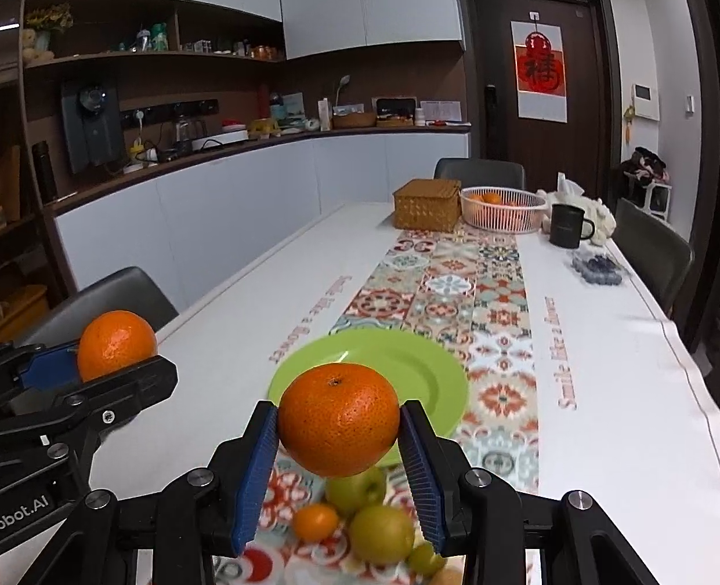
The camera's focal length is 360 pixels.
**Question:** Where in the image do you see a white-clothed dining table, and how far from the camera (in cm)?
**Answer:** (229, 314), 59.8 cm

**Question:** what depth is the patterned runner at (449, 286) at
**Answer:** That's 63.9 cm.

